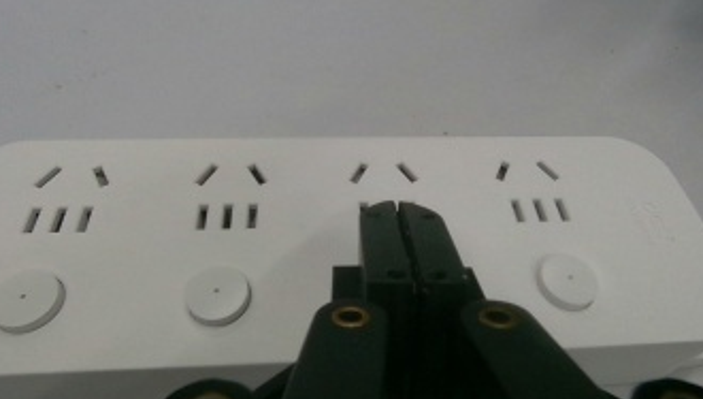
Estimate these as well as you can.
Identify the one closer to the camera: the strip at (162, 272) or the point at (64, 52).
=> strip at (162, 272)
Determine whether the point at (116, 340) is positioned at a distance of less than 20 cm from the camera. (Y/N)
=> Y
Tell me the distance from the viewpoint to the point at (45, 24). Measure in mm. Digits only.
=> 213
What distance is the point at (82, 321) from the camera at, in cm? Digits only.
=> 9.9
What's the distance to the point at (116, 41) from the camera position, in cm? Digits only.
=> 20.8
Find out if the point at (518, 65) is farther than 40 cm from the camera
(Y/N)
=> N
